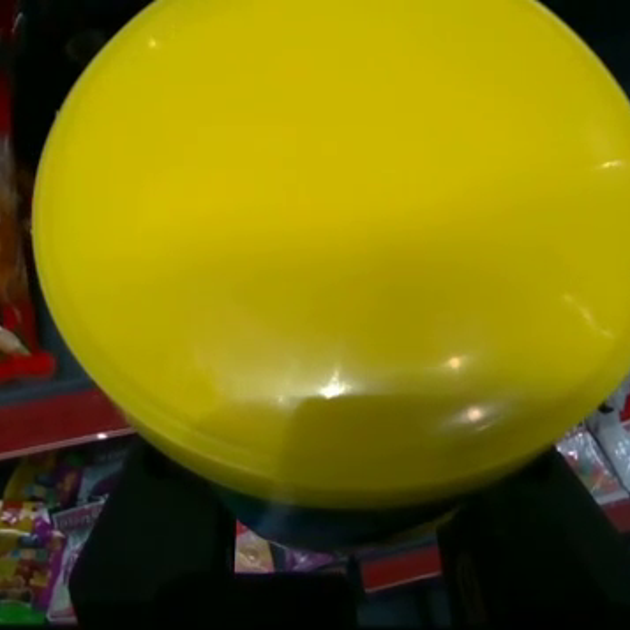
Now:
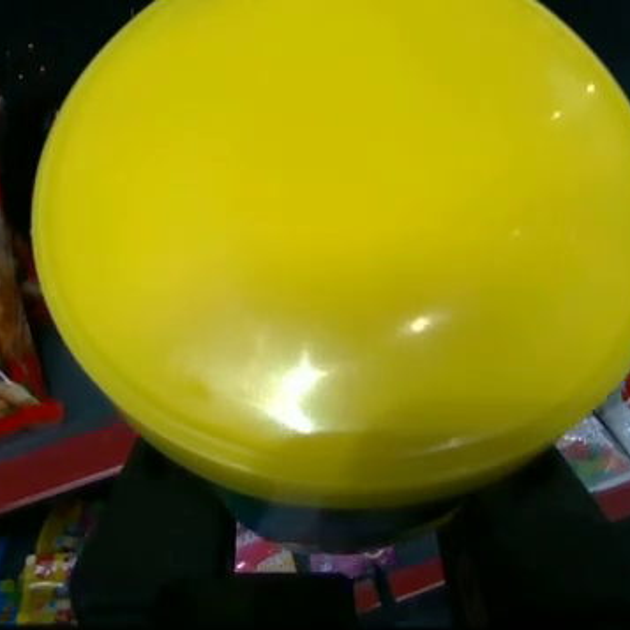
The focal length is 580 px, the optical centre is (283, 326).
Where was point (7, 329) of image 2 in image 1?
[3, 269]
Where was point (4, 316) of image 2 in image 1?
[1, 256]
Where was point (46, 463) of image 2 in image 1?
[31, 419]
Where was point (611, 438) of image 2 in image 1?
[603, 456]
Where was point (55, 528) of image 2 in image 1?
[26, 476]
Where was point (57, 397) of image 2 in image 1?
[49, 350]
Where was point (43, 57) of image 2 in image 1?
out of view
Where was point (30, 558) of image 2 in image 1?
out of view
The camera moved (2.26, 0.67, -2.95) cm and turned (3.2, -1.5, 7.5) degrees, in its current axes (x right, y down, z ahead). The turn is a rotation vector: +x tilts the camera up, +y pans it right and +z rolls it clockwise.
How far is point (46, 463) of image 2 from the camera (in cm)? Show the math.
Match in image 1: (31, 419)
Lens distortion: small
Without the rotation = (31, 419) rotated by (-3.2, 1.5, -7.5) degrees = (62, 483)
Disparity in y = 483 - 463 = 20 px
Pixels from centre = 483 - 326 = 157 px
Depth = (focal length * move down - pixels from centre * move ahead) / disparity = (580 * 0.67 - 157 * (-2.95)) / 20 = (388.6 - (-463.15)) / 20 = 851.75 / 20 = 42.6 cm
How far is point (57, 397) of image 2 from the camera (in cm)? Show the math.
Match in image 1: (49, 350)
Lens distortion: small
Without the rotation = (49, 350) rotated by (-3.2, 1.5, -7.5) degrees = (72, 411)
Disparity in x = 72 - 57 = 15 px
Pixels from centre = 72 - 283 = -211 px
Depth = (focal length * move right - pixels from centre * move ahead) / disparity = (580 * 2.26 - (-211) * (-2.95)) / 15 = (1310.8 - 622.45) / 15 = 688.35 / 15 = 45.9 cm
